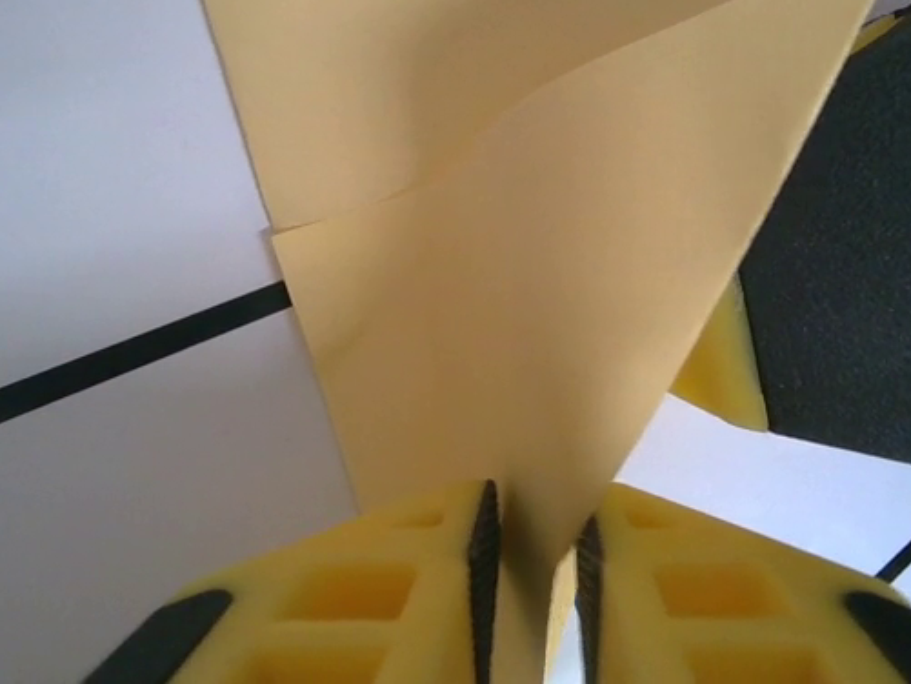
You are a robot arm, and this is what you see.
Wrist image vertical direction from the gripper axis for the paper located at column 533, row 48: Up.
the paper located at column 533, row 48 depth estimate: 127 mm.
